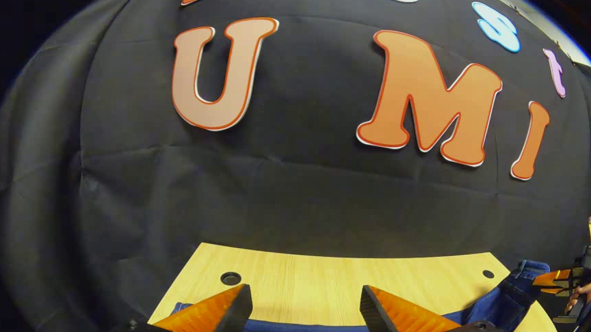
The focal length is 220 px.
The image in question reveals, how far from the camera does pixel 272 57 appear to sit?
15.70 inches

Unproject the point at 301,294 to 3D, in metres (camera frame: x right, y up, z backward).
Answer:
(0.013, -0.371, -0.468)

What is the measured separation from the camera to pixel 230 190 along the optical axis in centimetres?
54.8

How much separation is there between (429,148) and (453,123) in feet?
0.31

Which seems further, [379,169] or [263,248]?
[263,248]

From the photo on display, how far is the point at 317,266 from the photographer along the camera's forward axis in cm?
58.1

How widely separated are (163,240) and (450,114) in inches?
36.05

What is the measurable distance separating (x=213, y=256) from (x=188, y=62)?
613 millimetres

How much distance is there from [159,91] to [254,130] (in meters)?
0.29

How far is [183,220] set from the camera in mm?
590

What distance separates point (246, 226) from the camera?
0.59 m

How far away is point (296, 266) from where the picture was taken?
1.890 ft

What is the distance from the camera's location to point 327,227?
1.872 ft

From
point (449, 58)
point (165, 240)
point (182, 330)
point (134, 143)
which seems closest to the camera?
point (182, 330)

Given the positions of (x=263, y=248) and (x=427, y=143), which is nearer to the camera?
(x=427, y=143)

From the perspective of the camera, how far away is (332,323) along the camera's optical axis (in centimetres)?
37.0

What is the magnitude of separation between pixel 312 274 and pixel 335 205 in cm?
24.3

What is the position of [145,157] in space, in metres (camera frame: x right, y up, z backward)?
(-0.413, 0.044, -0.503)

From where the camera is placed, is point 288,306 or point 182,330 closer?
point 182,330

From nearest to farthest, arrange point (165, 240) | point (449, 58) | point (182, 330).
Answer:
point (182, 330), point (449, 58), point (165, 240)

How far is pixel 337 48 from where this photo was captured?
0.39 meters

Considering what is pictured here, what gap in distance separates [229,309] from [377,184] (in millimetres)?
476

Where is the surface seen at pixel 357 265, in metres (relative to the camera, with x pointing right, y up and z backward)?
(0.193, -0.347, -0.594)
